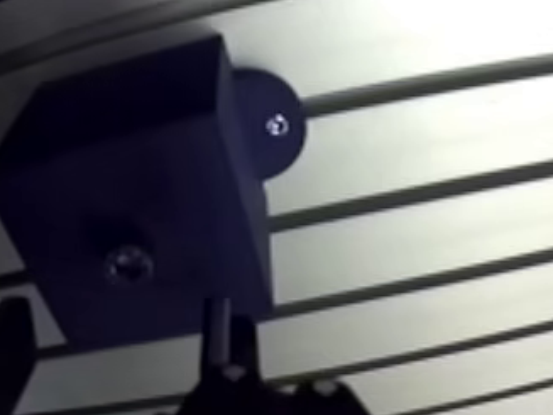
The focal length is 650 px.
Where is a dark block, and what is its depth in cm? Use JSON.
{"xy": [122, 180], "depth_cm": 18.4}
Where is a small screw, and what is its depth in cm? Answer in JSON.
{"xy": [276, 122], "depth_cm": 23.7}
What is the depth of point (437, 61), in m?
0.232
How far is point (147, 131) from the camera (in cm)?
17.6
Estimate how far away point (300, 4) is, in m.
0.220
